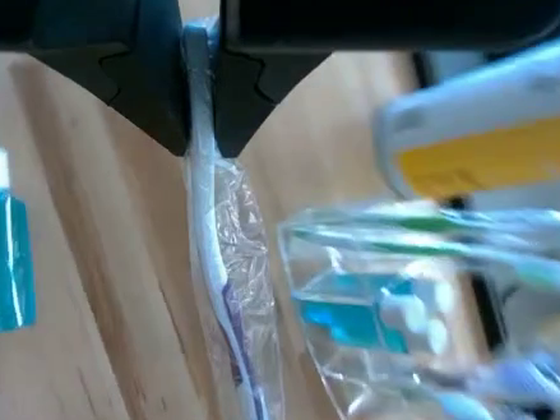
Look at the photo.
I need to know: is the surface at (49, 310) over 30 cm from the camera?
No.
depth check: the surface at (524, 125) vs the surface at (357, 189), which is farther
The surface at (357, 189).
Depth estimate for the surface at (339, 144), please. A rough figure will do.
Around 38 cm.
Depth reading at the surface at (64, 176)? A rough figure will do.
Around 23 cm.
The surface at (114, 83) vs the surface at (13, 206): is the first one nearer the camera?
Yes.
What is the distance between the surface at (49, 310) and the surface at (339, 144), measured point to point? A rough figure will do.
Around 27 cm.
